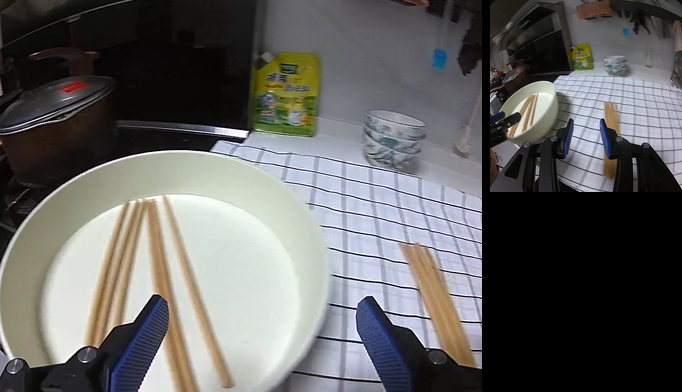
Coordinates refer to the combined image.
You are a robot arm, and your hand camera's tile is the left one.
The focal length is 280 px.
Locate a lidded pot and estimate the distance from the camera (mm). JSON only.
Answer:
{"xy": [53, 114], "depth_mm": 261}

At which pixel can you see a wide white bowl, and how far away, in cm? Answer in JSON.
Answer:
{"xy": [309, 238], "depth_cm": 23.5}

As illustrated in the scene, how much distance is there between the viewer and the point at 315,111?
0.568 meters

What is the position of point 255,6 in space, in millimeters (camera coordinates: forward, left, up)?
(408, -17, 333)

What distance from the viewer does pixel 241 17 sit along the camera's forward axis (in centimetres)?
42.5

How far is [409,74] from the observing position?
1.500ft

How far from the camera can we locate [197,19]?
444 mm

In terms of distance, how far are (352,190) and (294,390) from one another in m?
0.309

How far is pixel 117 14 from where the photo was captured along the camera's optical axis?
18.26 inches

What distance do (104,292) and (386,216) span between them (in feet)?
1.219

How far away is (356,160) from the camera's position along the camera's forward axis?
499mm

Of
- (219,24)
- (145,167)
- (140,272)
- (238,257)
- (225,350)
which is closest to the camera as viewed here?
(225,350)

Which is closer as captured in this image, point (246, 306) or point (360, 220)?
point (246, 306)

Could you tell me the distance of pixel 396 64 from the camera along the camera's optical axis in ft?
1.500

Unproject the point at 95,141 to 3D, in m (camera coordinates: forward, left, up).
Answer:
(0.331, 0.192, 0.075)

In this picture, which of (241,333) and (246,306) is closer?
(241,333)

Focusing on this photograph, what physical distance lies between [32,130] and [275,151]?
1.242 ft

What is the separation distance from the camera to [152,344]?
91 millimetres

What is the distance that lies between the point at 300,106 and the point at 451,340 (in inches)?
19.14

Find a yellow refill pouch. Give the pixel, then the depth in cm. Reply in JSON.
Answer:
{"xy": [285, 95], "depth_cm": 54.2}
